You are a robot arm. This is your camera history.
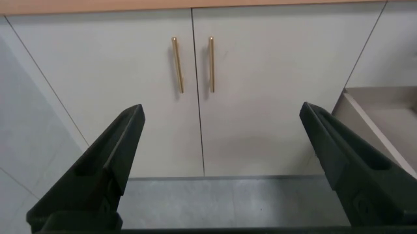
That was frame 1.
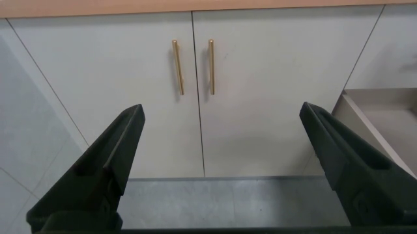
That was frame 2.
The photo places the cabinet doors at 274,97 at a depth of 586 mm.
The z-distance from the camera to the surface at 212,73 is 504 mm.
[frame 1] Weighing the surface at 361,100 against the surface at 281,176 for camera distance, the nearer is the surface at 361,100.
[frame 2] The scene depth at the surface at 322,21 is 445 mm.
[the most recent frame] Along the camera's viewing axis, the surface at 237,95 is 578 mm out.
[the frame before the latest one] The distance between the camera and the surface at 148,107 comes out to 597 mm.
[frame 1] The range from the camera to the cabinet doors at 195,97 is 577 mm.
